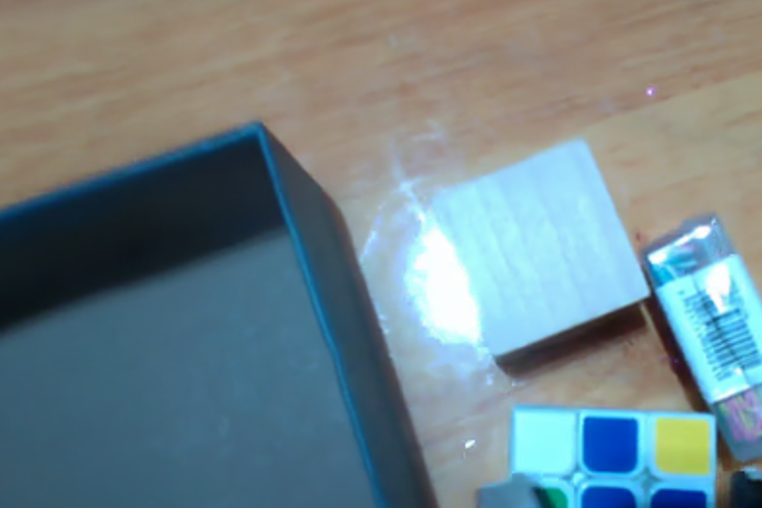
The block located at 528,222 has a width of 5 cm.
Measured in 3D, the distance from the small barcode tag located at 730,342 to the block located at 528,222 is 6 cm.
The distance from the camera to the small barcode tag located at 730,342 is 24 cm.
